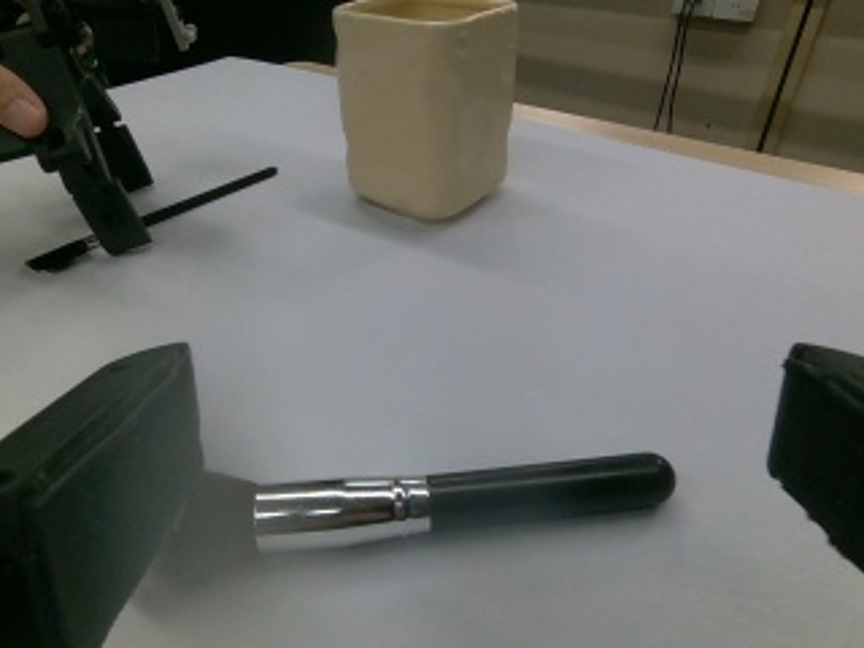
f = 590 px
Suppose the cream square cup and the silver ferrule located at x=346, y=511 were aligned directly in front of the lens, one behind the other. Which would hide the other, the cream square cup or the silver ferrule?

the silver ferrule

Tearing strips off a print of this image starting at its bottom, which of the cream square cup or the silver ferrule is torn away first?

the silver ferrule

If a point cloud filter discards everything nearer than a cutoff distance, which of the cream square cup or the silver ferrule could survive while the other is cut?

the cream square cup

